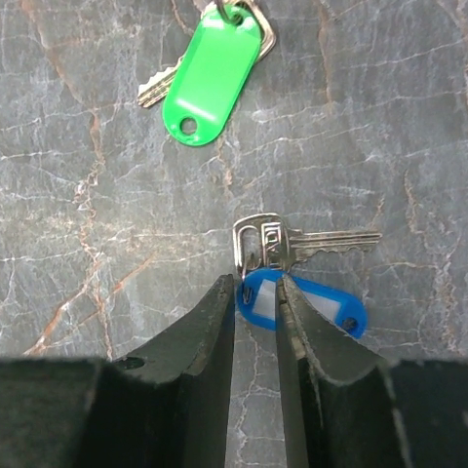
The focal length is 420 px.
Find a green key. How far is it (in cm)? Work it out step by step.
Location: (224, 46)
Edges: (182, 61), (241, 89)
Size in the image = √((241 - 182)² + (89 - 61)²) = 65 px
True size ≈ 2.1 cm
Depth = focal length × true size / size in the image = 420 × 2.1 / 65 = 13.6 cm
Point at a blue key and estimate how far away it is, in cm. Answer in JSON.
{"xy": [338, 306], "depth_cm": 15.0}
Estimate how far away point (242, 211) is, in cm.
15.4
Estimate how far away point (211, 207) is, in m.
0.154
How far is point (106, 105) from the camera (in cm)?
15.1
